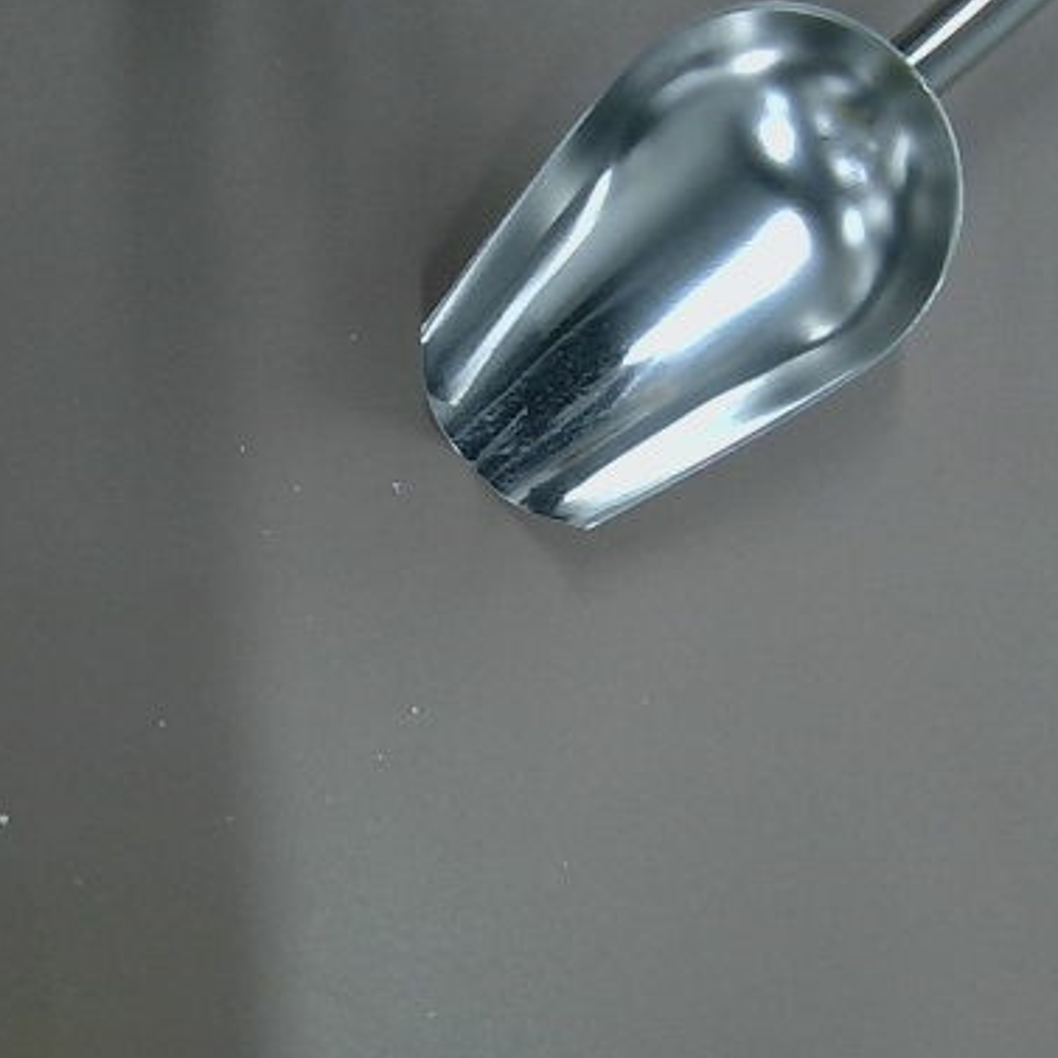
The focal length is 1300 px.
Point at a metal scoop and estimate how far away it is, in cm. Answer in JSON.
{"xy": [736, 237], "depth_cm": 34.0}
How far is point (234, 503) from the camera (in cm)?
36.1
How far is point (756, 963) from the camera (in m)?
0.372
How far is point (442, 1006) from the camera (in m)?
0.369
